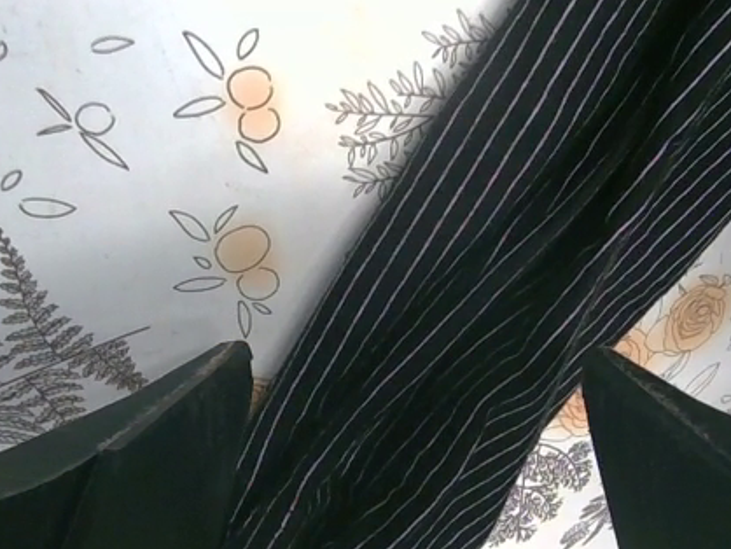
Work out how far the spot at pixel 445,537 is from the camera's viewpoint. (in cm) 19.8 cm
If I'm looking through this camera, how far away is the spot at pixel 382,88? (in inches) 6.2 in
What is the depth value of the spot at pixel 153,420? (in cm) 10.1 cm
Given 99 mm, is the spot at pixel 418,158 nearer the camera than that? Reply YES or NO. NO
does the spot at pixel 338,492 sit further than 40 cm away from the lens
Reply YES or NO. NO
